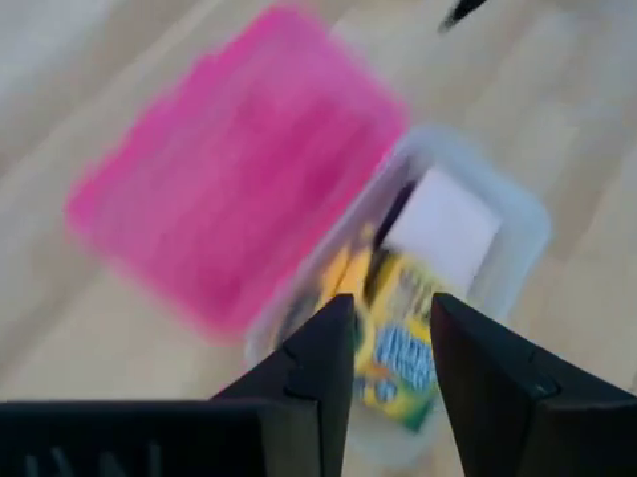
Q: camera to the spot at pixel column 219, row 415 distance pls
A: Estimated at 3.6 cm.
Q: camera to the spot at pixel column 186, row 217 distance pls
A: Estimated at 31.0 cm.
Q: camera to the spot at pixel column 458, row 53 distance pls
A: Estimated at 38.6 cm.
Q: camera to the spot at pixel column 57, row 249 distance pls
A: Estimated at 30.7 cm.
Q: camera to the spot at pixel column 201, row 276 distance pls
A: Estimated at 30.8 cm.
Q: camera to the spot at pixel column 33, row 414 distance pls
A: Estimated at 3.7 cm.
